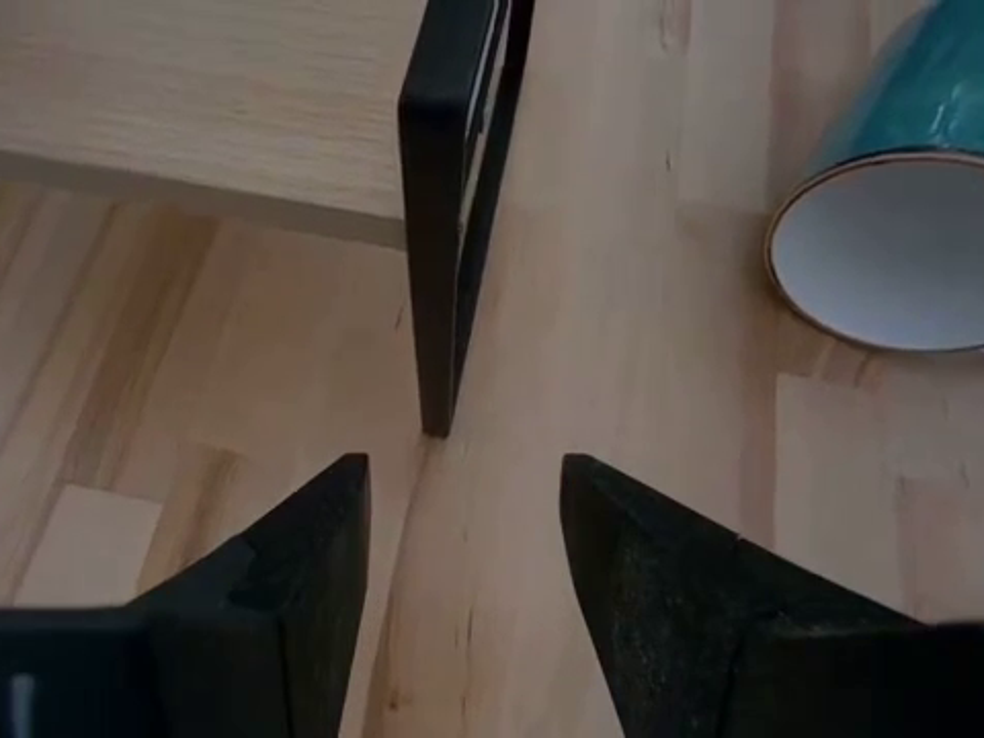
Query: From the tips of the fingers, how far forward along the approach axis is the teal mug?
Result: 13.9 cm
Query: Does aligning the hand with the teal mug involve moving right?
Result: Yep
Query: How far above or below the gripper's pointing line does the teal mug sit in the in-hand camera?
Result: 2.6 cm up
